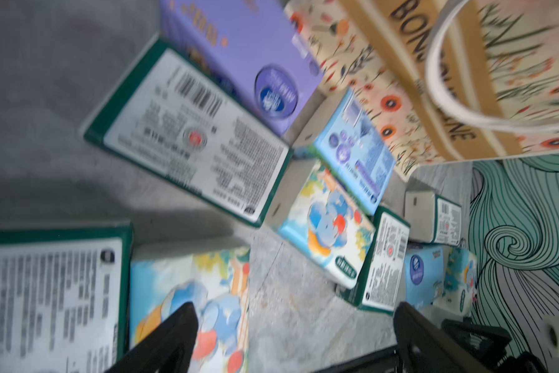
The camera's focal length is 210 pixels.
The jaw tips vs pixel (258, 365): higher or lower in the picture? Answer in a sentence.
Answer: In the picture, the jaw tips appear higher than pixel (258, 365).
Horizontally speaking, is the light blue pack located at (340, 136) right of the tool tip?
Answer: Yes.
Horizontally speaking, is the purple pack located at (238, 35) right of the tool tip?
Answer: No.
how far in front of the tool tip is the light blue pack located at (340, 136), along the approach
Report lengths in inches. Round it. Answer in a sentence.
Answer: The forward offset of the light blue pack located at (340, 136) from the gripper's fingertips along the gripper's pointing direction is 8in.
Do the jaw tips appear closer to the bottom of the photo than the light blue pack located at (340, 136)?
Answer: Yes.
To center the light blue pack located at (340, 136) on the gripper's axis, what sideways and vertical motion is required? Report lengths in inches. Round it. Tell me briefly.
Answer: It's 2in right and 1in up in the gripper's frame.
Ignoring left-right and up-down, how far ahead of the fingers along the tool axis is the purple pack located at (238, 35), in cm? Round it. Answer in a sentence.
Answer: The along-axis distance from the fingertips to the purple pack located at (238, 35) works out to 17cm.
